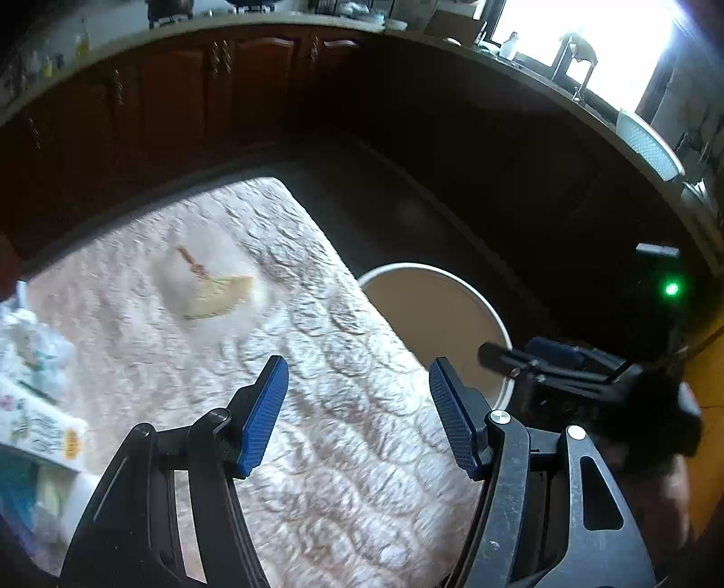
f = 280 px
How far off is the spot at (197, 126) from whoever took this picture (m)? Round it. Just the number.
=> 0.87
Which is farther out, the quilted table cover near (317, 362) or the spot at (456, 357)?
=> spot at (456, 357)
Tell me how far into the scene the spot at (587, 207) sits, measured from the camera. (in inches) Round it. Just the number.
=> 28
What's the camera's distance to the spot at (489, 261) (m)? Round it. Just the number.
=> 1.18
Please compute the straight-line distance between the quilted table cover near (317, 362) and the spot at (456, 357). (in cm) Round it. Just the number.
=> 35
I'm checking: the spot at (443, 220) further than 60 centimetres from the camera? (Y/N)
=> Y
